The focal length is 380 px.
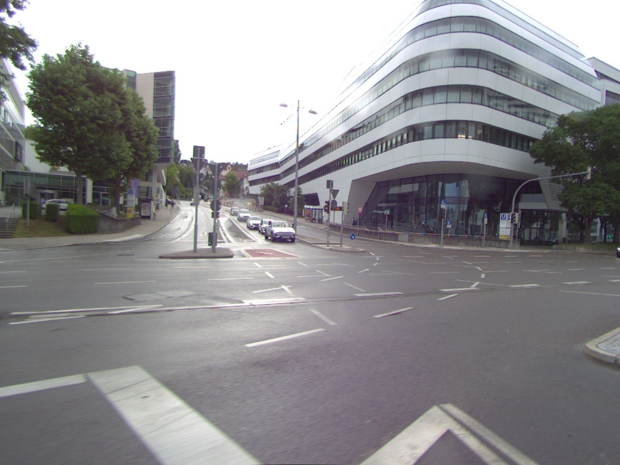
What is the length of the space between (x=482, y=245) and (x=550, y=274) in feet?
61.0

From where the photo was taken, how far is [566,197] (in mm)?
42444

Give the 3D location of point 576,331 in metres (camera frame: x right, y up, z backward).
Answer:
(4.53, -1.63, -6.63)

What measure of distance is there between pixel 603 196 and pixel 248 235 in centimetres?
3737

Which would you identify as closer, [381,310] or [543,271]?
[381,310]

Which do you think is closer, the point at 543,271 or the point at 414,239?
the point at 543,271

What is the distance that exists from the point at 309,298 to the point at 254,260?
27.3 ft

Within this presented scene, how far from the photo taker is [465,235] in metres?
37.0

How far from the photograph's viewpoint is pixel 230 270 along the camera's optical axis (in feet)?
44.7

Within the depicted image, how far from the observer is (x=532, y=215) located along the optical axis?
65870 mm

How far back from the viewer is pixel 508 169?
50317 mm

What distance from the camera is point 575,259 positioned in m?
23.7

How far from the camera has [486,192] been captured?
215 ft

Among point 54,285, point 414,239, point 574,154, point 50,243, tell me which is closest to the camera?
point 54,285

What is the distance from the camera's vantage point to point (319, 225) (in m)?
53.1

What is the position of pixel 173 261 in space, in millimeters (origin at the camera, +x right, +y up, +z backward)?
(-5689, -1156, -15675)

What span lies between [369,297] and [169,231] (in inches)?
1220

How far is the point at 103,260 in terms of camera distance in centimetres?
1571

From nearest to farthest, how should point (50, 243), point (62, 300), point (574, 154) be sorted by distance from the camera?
point (62, 300)
point (50, 243)
point (574, 154)

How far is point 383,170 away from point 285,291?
46759mm

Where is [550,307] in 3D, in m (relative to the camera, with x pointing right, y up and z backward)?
(5.49, -1.64, -8.86)

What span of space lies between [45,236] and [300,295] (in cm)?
2433

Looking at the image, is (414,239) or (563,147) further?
(563,147)
